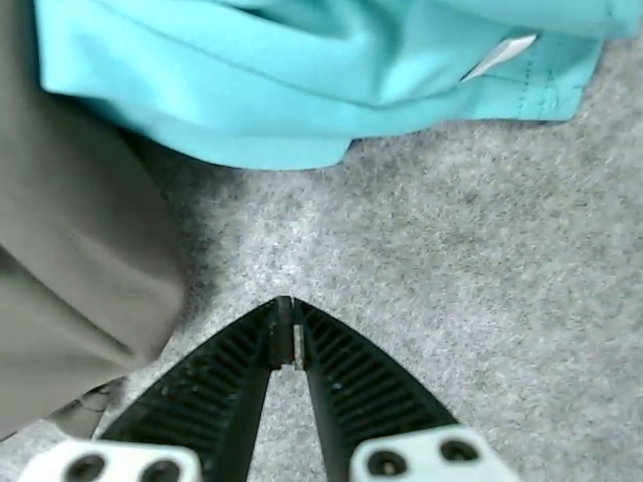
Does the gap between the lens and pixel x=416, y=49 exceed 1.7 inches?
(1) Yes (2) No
(1) Yes
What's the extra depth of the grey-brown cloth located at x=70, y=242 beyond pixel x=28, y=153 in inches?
1.2 inches
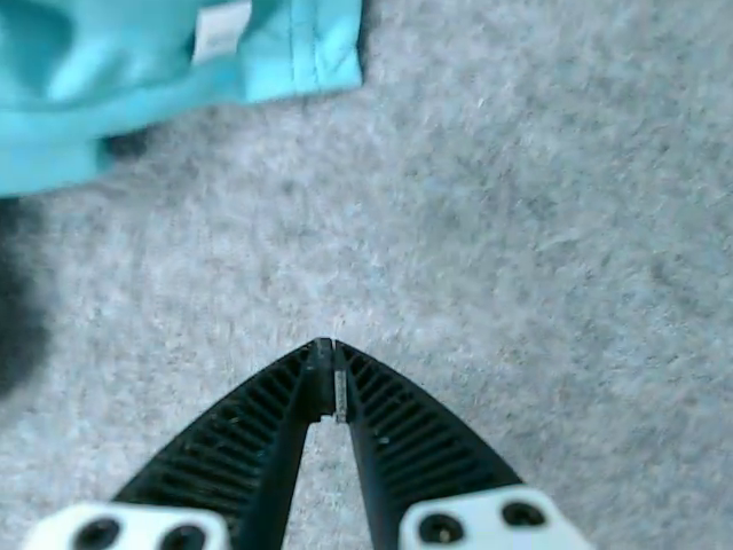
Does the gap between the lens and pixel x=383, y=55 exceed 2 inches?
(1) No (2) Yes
(2) Yes
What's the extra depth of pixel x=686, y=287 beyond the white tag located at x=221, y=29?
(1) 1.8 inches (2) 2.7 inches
(1) 1.8 inches
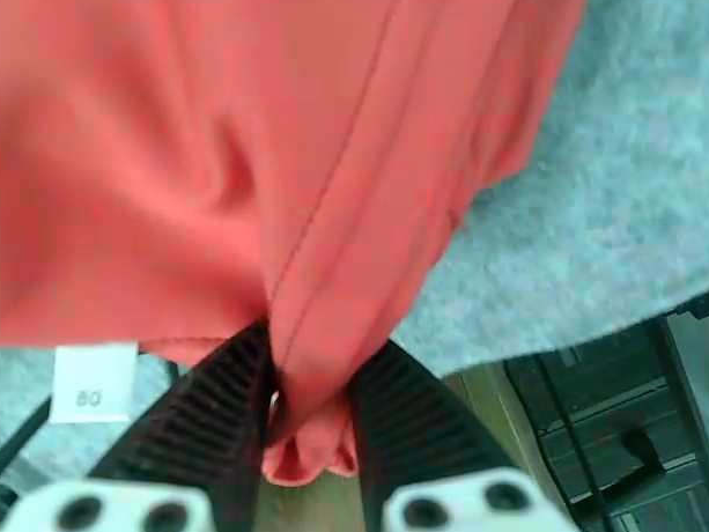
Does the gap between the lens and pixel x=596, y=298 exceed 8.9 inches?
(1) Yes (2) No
(2) No
